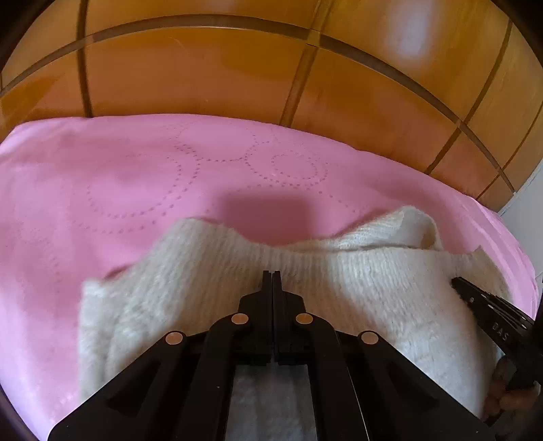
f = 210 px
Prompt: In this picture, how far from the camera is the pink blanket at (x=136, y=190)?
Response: 16.4 cm

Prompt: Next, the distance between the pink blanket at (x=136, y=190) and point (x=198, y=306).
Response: 13.1 cm

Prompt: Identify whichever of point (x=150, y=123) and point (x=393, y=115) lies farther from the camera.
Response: Point (x=393, y=115)

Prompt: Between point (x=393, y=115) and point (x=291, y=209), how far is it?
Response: 30.5 cm

